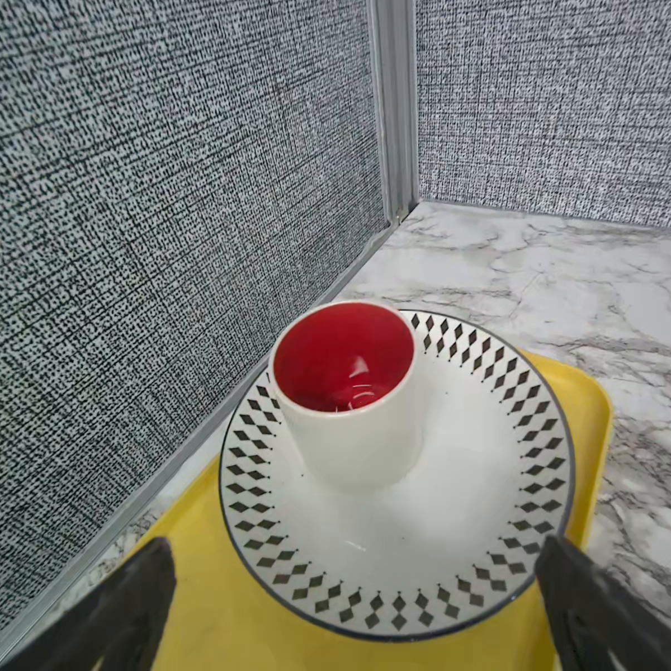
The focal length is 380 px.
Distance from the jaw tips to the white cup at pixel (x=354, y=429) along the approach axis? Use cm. ~7.8 cm
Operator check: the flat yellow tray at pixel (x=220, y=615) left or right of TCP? left
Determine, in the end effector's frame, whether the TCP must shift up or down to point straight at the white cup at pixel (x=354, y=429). down
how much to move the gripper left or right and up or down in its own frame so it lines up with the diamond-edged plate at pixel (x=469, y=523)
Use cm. 6.5 cm right, then 8.9 cm down
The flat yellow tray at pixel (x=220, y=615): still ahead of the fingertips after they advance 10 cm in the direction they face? no
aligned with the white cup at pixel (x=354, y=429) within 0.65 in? no
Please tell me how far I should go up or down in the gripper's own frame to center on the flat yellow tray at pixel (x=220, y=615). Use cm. 12.4 cm down
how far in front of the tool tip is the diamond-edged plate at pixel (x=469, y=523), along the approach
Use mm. ~80 mm
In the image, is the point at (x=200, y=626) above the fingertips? no
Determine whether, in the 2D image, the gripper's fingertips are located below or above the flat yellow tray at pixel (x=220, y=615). above
